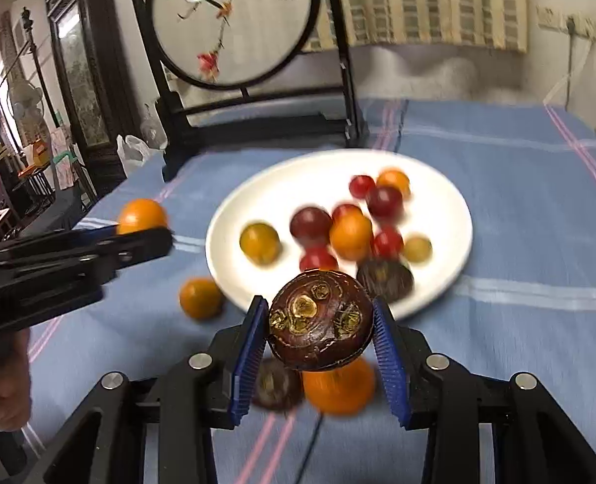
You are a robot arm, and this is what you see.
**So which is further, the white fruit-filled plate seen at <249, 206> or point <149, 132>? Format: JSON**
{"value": "point <149, 132>"}

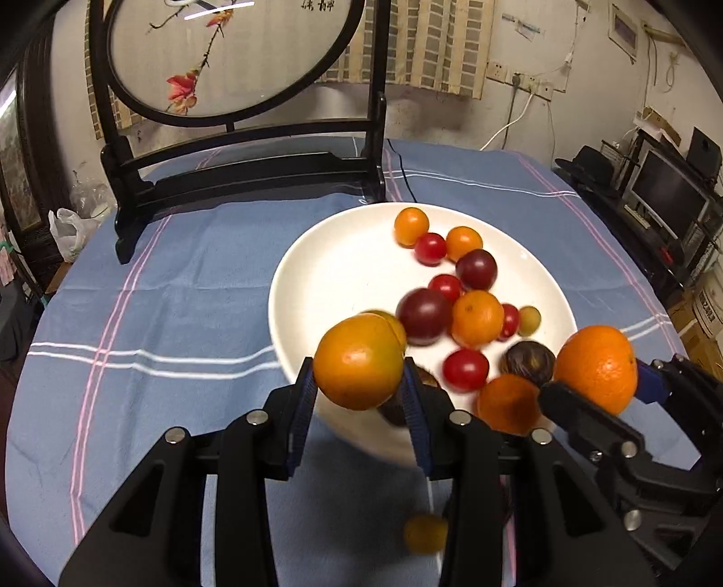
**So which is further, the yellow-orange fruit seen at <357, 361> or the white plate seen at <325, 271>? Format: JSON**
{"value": "white plate"}

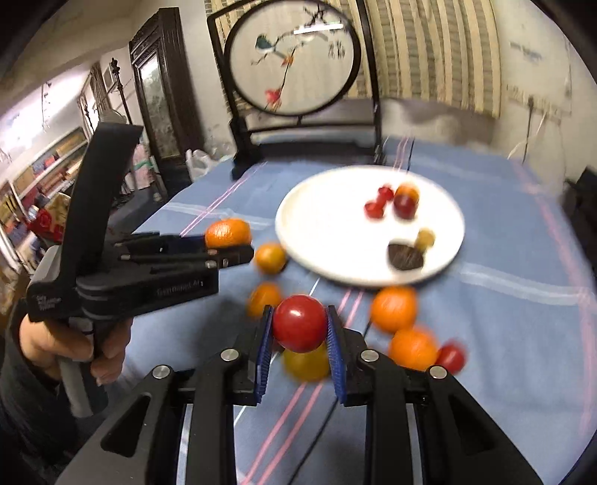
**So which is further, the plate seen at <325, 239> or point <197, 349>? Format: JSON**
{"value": "plate seen at <325, 239>"}

